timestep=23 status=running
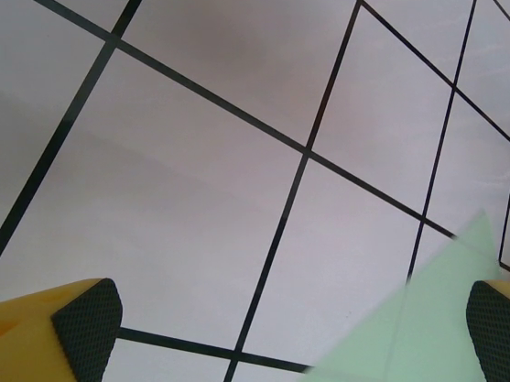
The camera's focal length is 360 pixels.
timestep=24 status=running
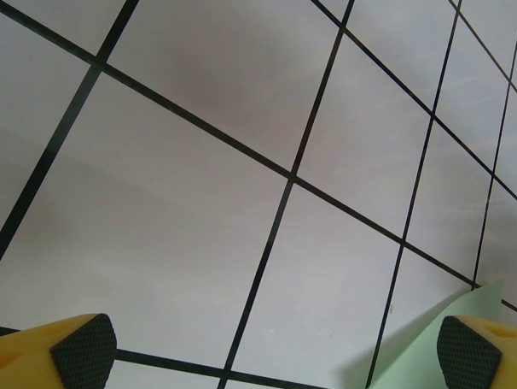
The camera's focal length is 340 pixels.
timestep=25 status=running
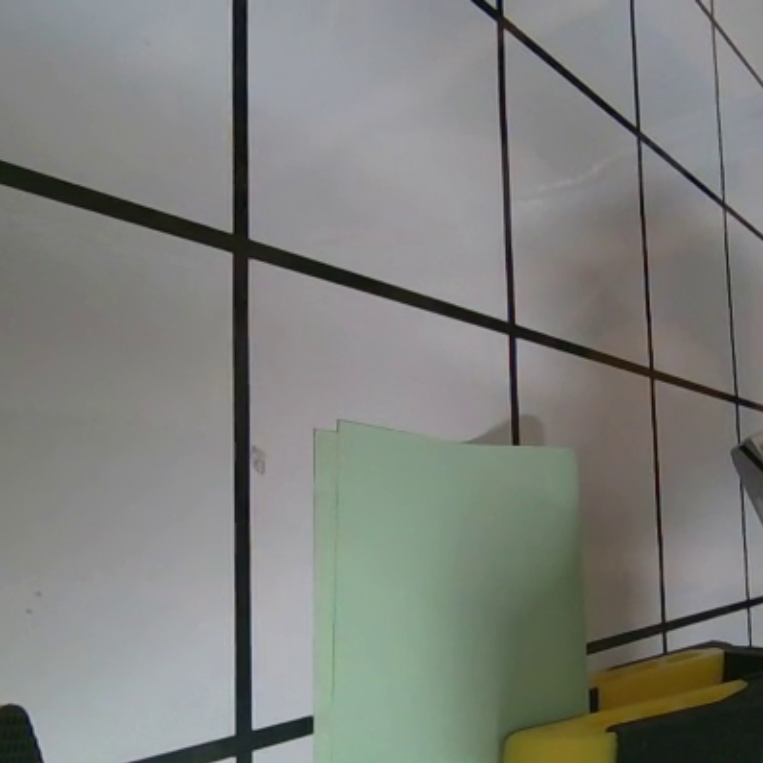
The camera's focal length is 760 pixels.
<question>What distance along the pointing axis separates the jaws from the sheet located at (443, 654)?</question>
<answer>About 8.3 centimetres, forward only.</answer>
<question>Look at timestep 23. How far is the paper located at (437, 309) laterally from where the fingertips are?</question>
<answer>About 9.5 centimetres to the right, I think.</answer>
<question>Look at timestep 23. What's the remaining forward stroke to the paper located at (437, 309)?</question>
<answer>Around 10.1 centimetres to go.</answer>
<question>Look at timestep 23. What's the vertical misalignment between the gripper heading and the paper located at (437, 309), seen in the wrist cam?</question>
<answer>Shift 11.8 centimetres down to line up.</answer>
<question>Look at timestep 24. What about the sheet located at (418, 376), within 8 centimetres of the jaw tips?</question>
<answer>no</answer>
